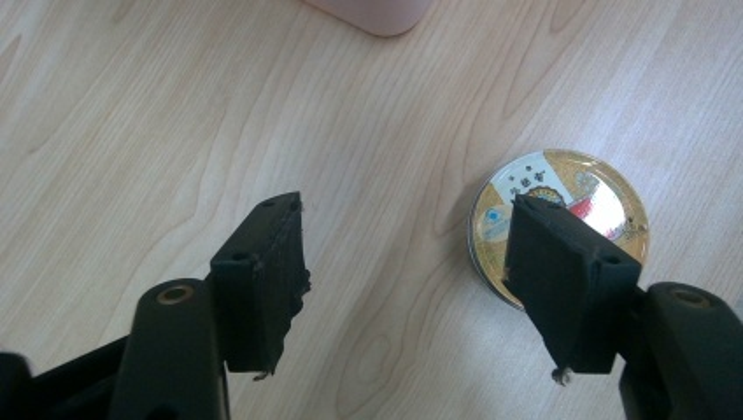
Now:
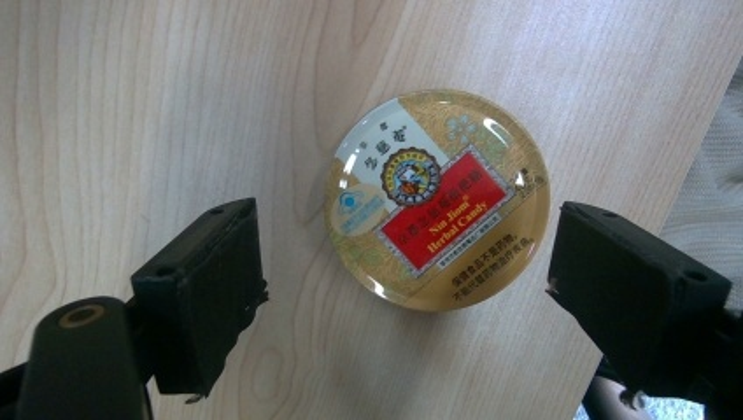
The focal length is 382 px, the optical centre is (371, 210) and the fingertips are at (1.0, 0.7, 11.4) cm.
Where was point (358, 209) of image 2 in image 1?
[499, 222]
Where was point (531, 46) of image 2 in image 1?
[635, 141]
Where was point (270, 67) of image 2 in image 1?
[440, 120]
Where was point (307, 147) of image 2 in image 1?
[454, 179]
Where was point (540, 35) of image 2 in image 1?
[642, 135]
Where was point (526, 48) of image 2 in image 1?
[631, 142]
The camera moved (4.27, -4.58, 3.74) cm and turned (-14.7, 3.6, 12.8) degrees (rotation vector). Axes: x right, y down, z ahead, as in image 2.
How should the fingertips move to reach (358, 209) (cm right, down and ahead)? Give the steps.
Same point in image 1: (499, 222)
Lens distortion: small
Corrected for the turn = (499, 222) rotated by (14.7, -3.6, -12.8) degrees = (465, 97)
Shift in y = 97 - 209 = -112 px
Pixels from centre = 97 - 210 = -113 px
Depth = (focal length · move down - pixels from centre · move ahead) / shift = (382 · (-4.58) - (-113) · 3.74) / (-112) = (-1749.56 - (-422.62)) / (-112) = -1326.94 / (-112) = 11.8 cm
Right of the camera = (x - centre x) · depth / focal length = (358 - 371) · 11.8 / 382 = -0.4 cm
Down from the camera = (y - centre y) · depth / focal length = (209 - 210) · 11.8 / 382 = 0.0 cm
From the fingertips = (right, down, depth) - fingertips = (-0.4, 0.0, 11.8) - (1.0, 0.7, 11.4) = (-1.4, -0.7, 0.4) cm
If I closed now, would that point be between the fingertips? maybe
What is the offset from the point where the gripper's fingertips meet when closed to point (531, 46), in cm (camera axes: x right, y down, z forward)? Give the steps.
Same point in image 1: (635, 141)
Lens distortion: small
Corrected for the turn = (635, 141) rotated by (14.7, -3.6, -12.8) degrees = (592, -22)
Shift in y = -22 - 46 = -68 px
Pixels from centre = -22 - 210 = -232 px
Depth = (focal length · move down - pixels from centre · move ahead) / shift = (382 · (-4.58) - (-232) · 3.74) / (-68) = (-1749.56 - (-867.68)) / (-68) = -881.88 / (-68) = 13.0 cm
Right of the camera = (x - centre x) · depth / focal length = (531 - 371) · 13.0 / 382 = 5.4 cm
Down from the camera = (y - centre y) · depth / focal length = (46 - 210) · 13.0 / 382 = -5.6 cm
From the fingertips = (right, down, depth) - fingertips = (5.4, -5.6, 13.0) - (1.0, 0.7, 11.4) = (4.4, -6.3, 1.6) cm
If I closed now, would that point be between the fingertips? no
